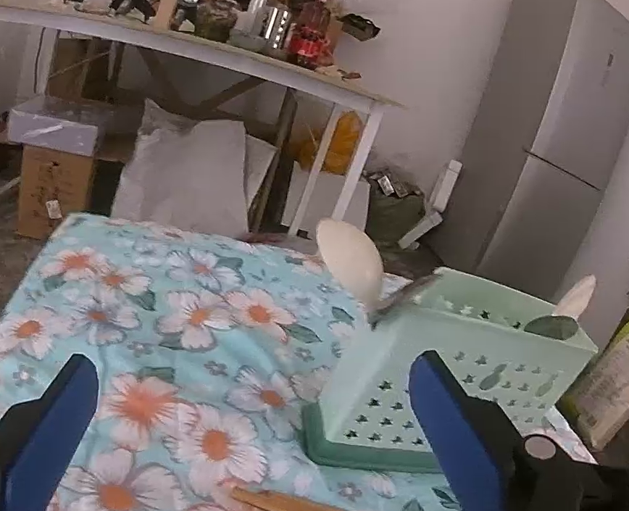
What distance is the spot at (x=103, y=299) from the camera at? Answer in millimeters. Around 341 millimeters.
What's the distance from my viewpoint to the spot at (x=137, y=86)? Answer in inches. Around 76.3 inches.
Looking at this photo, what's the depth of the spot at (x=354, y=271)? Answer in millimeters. Around 274 millimeters.
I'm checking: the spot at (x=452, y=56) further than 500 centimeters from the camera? Nope.
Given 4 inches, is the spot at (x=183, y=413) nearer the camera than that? Nope.
